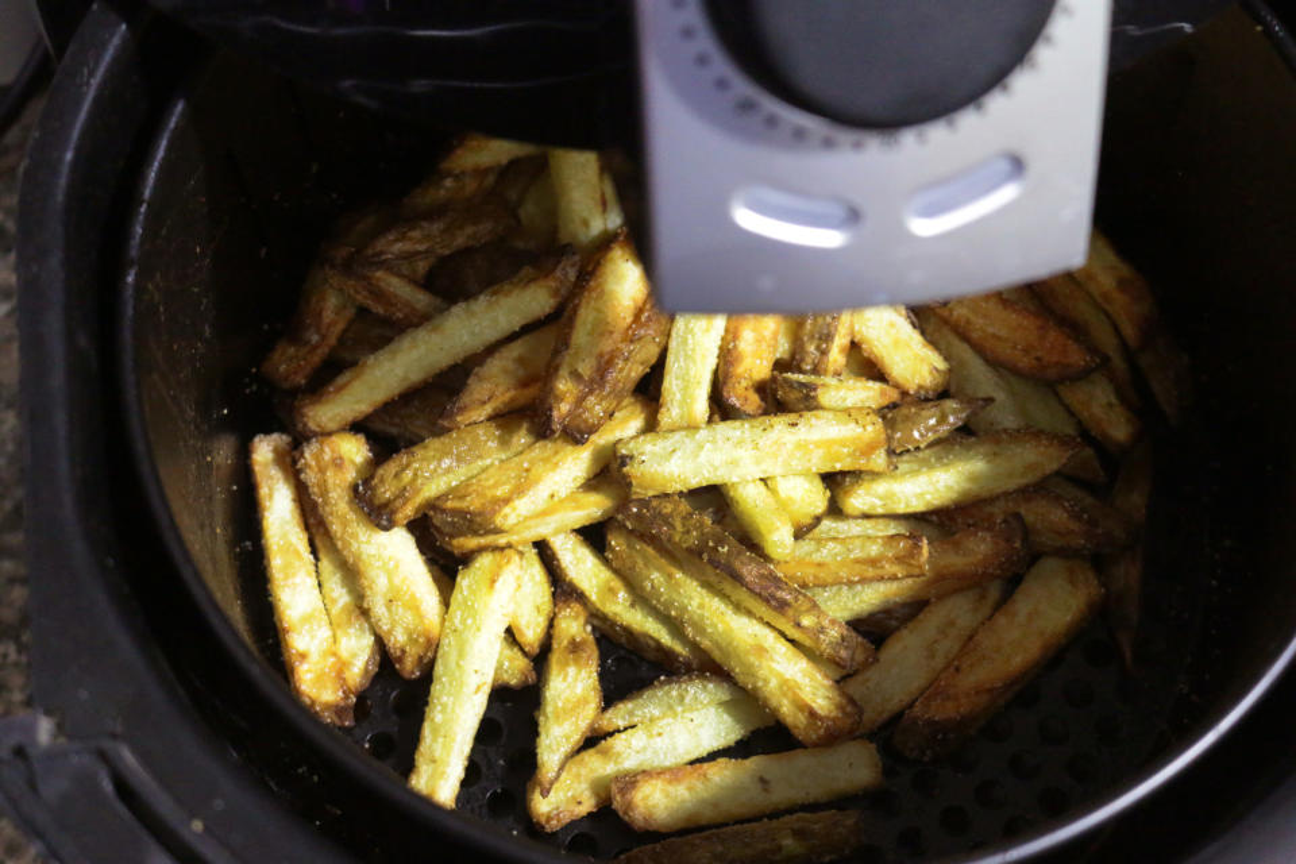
Judging from the image, the french fry at (297, 586) is about 6.2 cm long.
A gripper closing on the french fry at (297, 586) needs an opening of about 1.0 cm.
